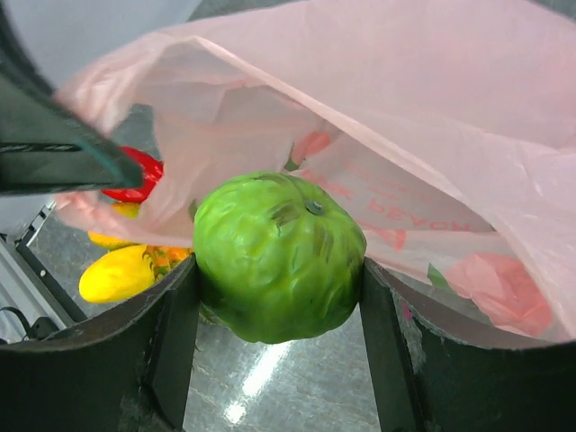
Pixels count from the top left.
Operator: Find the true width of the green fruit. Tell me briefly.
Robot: 6.5 cm
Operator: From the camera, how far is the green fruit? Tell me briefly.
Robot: It's 11.6 cm away.
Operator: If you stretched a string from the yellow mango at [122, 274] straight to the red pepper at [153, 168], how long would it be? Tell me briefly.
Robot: My estimate is 13.3 cm.
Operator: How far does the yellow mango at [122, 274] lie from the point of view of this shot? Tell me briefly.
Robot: I'd estimate 40.3 cm.
